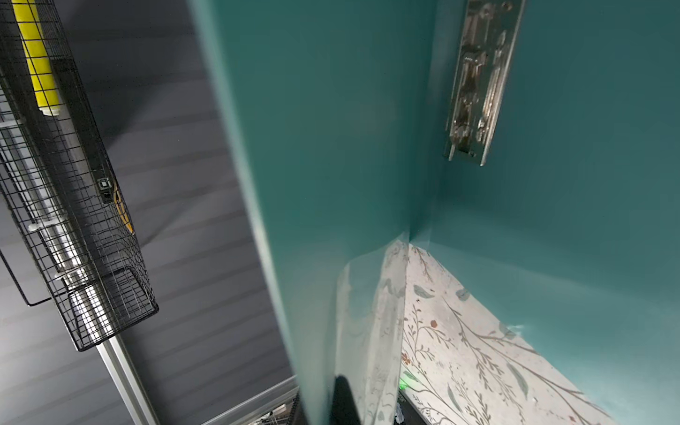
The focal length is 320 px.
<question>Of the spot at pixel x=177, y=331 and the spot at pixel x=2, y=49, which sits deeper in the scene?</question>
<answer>the spot at pixel x=177, y=331</answer>
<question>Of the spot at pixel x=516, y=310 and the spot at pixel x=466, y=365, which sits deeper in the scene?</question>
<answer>the spot at pixel x=466, y=365</answer>
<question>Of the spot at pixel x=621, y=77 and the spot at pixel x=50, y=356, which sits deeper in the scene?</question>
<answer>the spot at pixel x=50, y=356</answer>
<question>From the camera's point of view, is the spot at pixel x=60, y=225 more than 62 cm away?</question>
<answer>no</answer>
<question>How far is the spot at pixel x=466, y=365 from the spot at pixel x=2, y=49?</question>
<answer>~61 cm</answer>
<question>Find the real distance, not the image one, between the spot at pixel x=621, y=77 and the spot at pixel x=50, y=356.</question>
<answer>~74 cm</answer>
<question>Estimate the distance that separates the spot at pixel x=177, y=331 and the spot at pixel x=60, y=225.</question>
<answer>~27 cm</answer>
